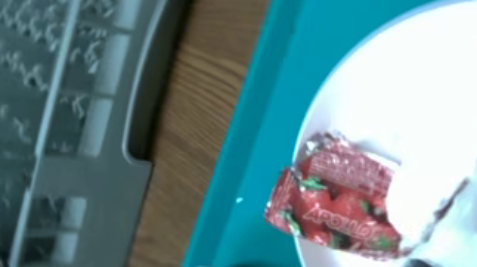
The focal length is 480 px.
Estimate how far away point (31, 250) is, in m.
0.38
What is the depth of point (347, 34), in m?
0.29
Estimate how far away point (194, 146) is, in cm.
38.1
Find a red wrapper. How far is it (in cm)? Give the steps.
Position in the image: (328, 196)
Edges: (328, 245), (362, 151)
Span in pixels = sqrt((362 - 328)^2 + (245 - 151)^2) = 100 px
Actual span ≈ 5.2 cm
Distance = focal length * actual span / span in pixels = 480 * 5.2 / 100 = 25.0 cm
